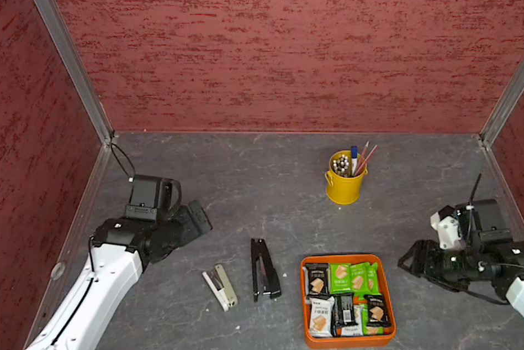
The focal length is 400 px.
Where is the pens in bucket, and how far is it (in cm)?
(353, 163), 104.0 cm
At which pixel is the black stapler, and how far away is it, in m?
(265, 282), 0.908 m
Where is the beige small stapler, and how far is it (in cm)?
(223, 292), 88.9 cm
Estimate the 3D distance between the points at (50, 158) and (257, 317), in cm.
62.8
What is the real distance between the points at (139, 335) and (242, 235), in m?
0.320
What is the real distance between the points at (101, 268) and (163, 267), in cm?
45.3
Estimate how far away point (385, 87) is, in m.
1.142
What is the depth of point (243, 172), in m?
1.144
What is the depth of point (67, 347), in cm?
43.1
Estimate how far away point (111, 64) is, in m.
1.083
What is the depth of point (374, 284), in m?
0.904
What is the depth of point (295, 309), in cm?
89.9
